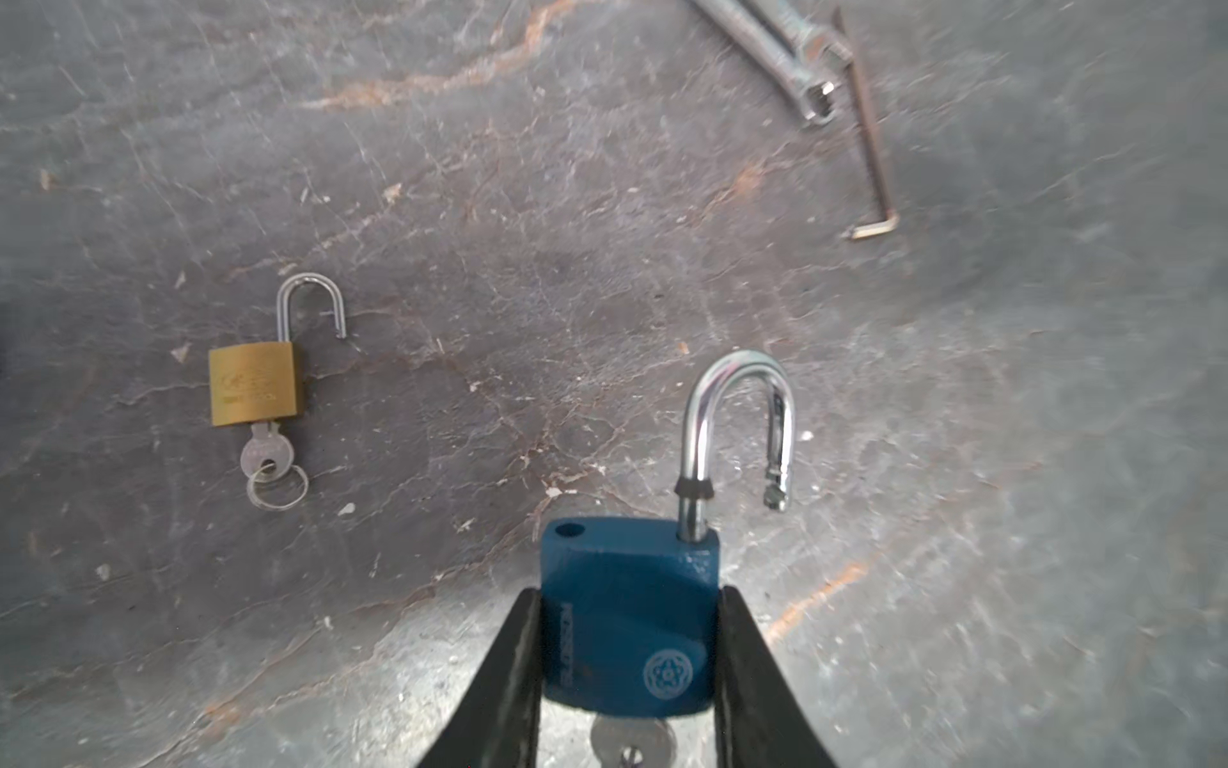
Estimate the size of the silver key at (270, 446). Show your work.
Real span ≈ 1.9 cm
Opposite edges: (259, 481), (278, 425)
Span in pixels = √((278 - 259)² + (481 - 425)²) = 59 px
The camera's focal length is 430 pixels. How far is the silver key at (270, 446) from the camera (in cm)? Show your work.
Distance from the camera = focal length · real span / span in pixels = 430 · 1.9 / 59 = 13.8 cm
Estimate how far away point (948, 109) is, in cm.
23.0
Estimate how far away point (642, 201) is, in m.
0.189
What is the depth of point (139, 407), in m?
0.144
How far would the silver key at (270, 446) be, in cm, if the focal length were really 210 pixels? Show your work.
Distance from the camera = focal length · real span / span in pixels = 210 · 1.9 / 59 = 6.8 cm
